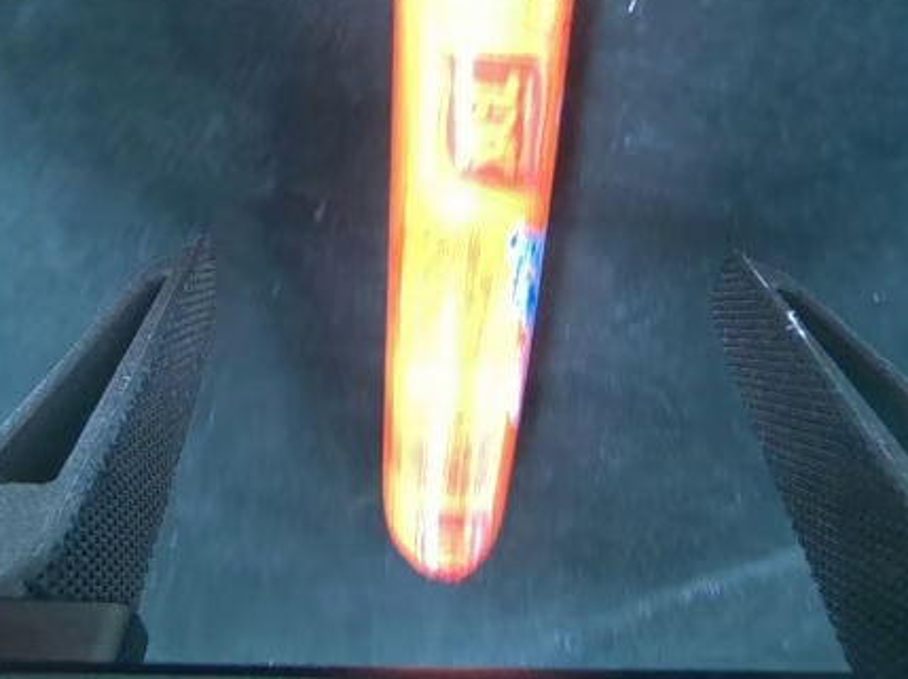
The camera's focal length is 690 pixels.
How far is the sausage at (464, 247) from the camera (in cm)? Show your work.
Physical size ≈ 2.7 cm
Endpoints: (389, 246), (542, 250)
Size in the image = √((542 - 389)² + (250 - 246)²) = 153 px
Distance = focal length · physical size / size in the image = 690 · 2.7 / 153 = 12.2 cm
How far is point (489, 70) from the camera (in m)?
0.104
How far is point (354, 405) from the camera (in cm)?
15.8
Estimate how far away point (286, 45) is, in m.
0.123
